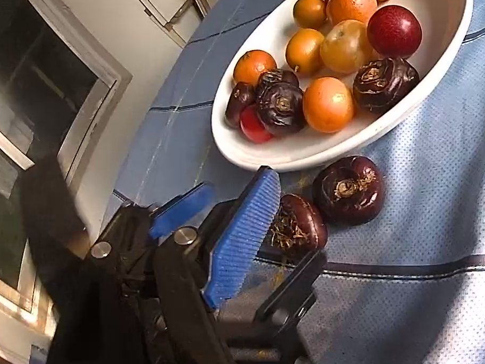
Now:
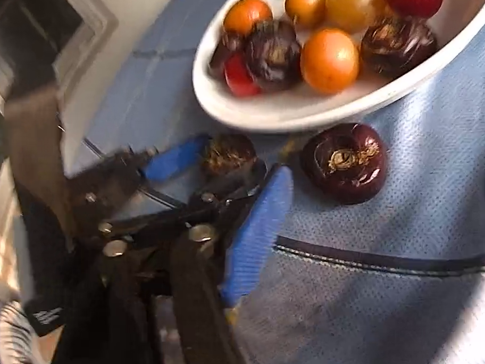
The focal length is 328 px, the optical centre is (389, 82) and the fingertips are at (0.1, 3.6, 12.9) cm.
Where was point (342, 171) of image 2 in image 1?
[346, 198]
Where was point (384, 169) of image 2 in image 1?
[382, 193]
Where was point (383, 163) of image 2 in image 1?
[380, 188]
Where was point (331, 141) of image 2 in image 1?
[335, 174]
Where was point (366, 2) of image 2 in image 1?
[354, 48]
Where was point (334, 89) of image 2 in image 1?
[333, 129]
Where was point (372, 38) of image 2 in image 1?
[361, 80]
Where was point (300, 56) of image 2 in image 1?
[302, 103]
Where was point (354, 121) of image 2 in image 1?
[352, 155]
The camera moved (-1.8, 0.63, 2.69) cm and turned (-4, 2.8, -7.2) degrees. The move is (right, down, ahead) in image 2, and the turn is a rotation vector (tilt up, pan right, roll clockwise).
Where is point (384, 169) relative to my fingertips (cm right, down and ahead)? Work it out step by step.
Match in image 1: (382, 193)
Lens distortion: small
Without the rotation = (382, 193) rotated by (4, -2.8, 7.2) degrees = (354, 166)
Disparity in x = 354 - 384 = -30 px
Pixels from centre = 354 - 389 = -35 px
Depth = (focal length * move right - pixels from centre * move ahead) / disparity = (328 * (-1.8) - (-35) * 2.69) / (-30) = (-590.4 - (-94.15)) / (-30) = -496.25 / (-30) = 16.5 cm
Right of the camera = (x - centre x) * depth / focal length = (384 - 389) * 16.5 / 328 = -0.3 cm
Down from the camera = (y - centre y) * depth / focal length = (169 - 82) * 16.5 / 328 = 4.4 cm
Offset = (right, down, depth) - fingertips = (-0.3, 4.4, 16.5) - (0.1, 3.6, 12.9) = (-0.4, 0.8, 3.6) cm
Between the fingers? no
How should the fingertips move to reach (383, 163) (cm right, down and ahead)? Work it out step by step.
Match in image 1: (380, 188)
Lens distortion: small
Without the rotation = (380, 188) rotated by (4, -2.8, 7.2) degrees = (353, 161)
Disparity in x = 353 - 383 = -30 px
Pixels from centre = 353 - 389 = -36 px
Depth = (focal length * move right - pixels from centre * move ahead) / disparity = (328 * (-1.8) - (-36) * 2.69) / (-30) = (-590.4 - (-96.84)) / (-30) = -493.56 / (-30) = 16.5 cm
Right of the camera = (x - centre x) * depth / focal length = (383 - 389) * 16.5 / 328 = -0.3 cm
Down from the camera = (y - centre y) * depth / focal length = (163 - 82) * 16.5 / 328 = 4.1 cm
Offset = (right, down, depth) - fingertips = (-0.3, 4.1, 16.5) - (0.1, 3.6, 12.9) = (-0.4, 0.5, 3.6) cm
Between the fingers? no
